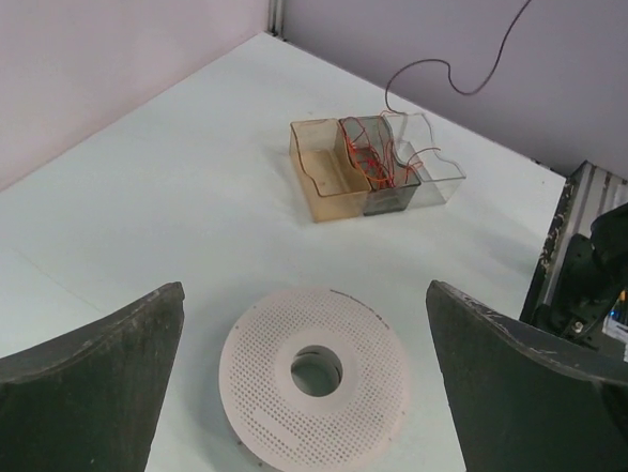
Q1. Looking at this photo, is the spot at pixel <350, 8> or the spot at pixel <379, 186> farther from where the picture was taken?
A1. The spot at pixel <350, 8>

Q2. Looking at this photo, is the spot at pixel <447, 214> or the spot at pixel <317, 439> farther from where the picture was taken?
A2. The spot at pixel <447, 214>

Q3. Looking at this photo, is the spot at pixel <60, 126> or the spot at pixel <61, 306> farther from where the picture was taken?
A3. The spot at pixel <60, 126>

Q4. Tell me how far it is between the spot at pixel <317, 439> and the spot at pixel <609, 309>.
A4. 47.1 centimeters

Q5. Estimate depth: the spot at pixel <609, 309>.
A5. 59.1 centimeters

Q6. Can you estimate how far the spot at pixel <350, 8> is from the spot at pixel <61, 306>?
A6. 77.2 centimeters

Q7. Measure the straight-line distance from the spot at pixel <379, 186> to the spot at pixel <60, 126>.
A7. 49.1 centimeters

